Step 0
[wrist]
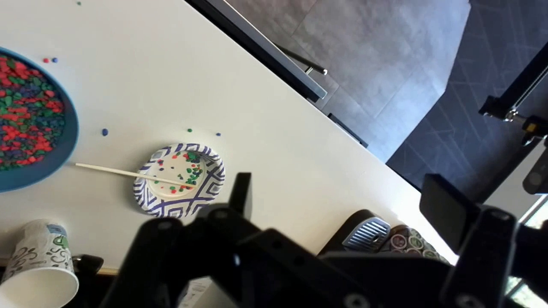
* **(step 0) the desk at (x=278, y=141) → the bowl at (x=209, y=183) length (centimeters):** 15.6
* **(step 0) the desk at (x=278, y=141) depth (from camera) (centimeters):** 61.9
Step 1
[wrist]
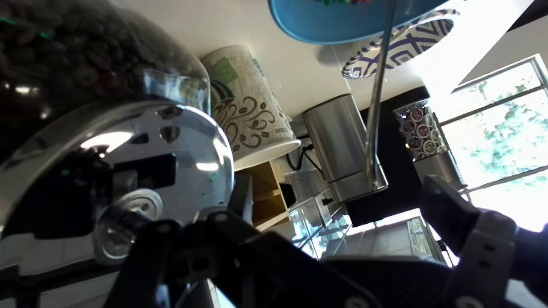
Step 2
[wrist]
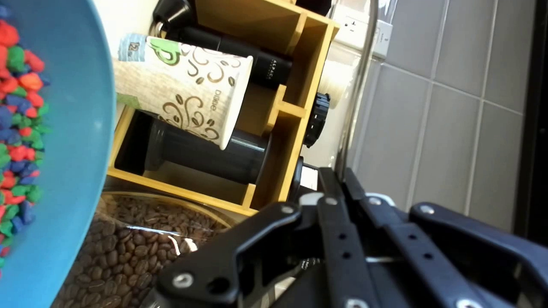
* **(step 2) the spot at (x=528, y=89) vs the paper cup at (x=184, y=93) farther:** spot at (x=528, y=89)
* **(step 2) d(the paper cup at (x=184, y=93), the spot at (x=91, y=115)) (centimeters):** 10.7
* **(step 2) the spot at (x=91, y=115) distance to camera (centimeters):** 14.6
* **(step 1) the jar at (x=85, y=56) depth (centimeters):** 12.6
